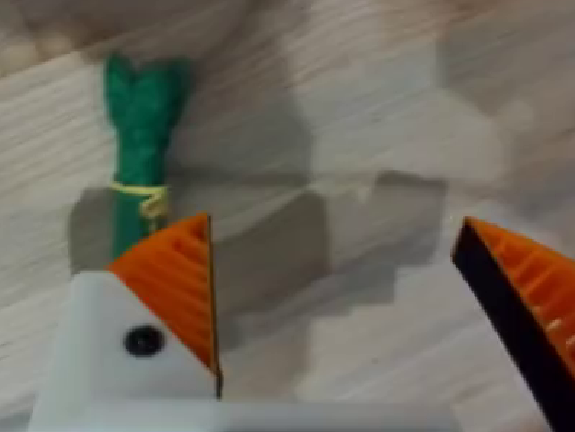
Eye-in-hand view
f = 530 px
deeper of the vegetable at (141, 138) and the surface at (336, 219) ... the surface at (336, 219)
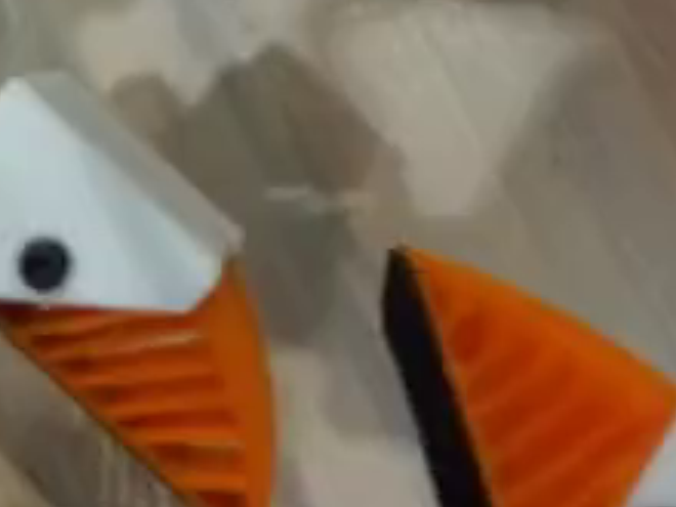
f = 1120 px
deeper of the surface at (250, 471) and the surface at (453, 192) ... the surface at (453, 192)
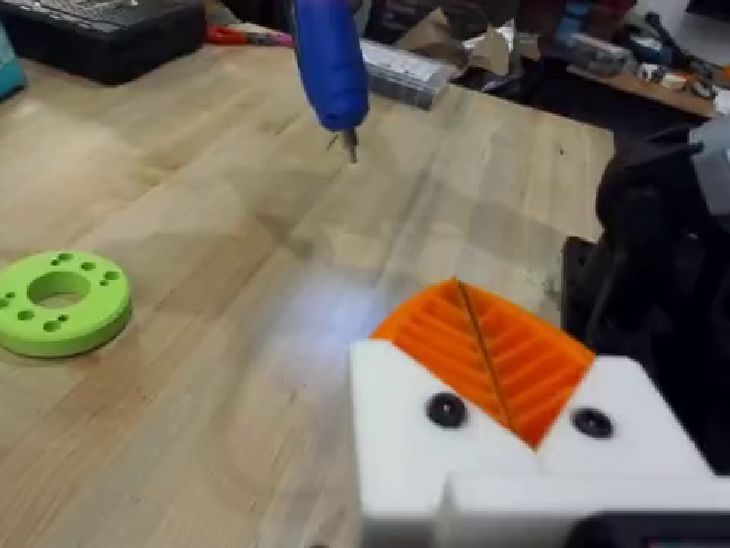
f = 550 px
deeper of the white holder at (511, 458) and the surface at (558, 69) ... the surface at (558, 69)
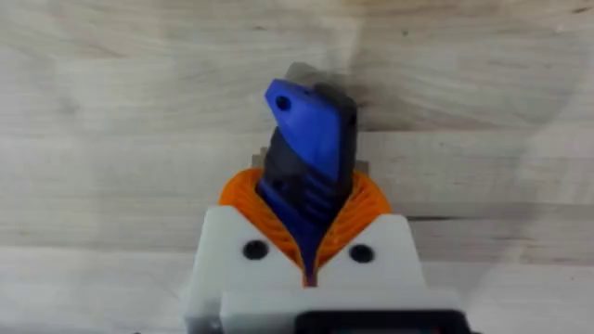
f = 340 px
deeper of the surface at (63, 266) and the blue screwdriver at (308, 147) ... the surface at (63, 266)
